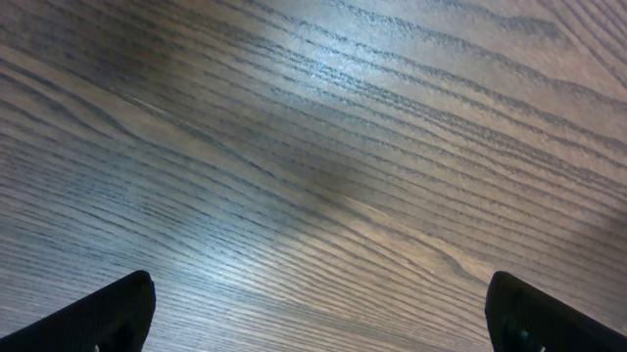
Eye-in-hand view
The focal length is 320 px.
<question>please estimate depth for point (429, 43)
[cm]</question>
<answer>~14.0 cm</answer>
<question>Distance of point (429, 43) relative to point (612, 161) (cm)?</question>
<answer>~14.5 cm</answer>
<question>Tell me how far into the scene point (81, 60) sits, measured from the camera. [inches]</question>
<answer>~4.6 in</answer>
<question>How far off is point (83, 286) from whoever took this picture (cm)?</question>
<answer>~15.6 cm</answer>
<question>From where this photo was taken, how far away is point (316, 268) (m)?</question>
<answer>~0.178 m</answer>
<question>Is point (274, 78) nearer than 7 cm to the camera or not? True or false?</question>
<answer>false</answer>
